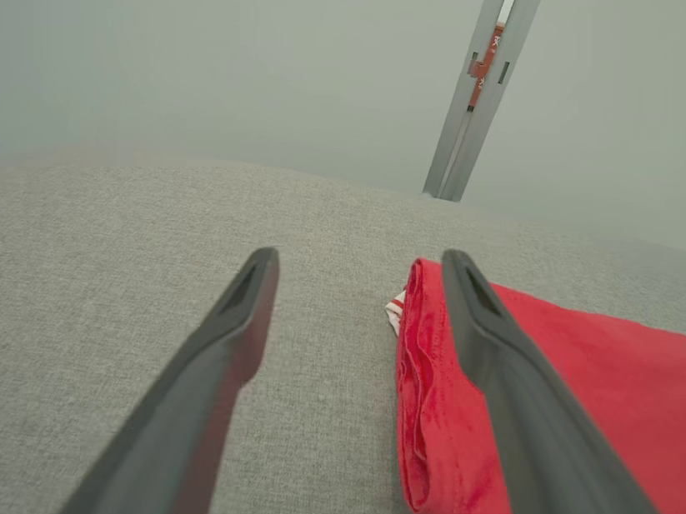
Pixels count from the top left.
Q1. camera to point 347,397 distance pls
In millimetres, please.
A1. That's 219 millimetres.

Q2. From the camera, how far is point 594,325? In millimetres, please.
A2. Looks like 248 millimetres.

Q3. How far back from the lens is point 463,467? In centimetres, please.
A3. Around 17.0 centimetres.

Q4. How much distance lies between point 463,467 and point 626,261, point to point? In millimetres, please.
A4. About 357 millimetres, straight-line.

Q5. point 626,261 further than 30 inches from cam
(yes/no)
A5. no

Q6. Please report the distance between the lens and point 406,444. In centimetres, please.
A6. Roughly 18.2 centimetres.

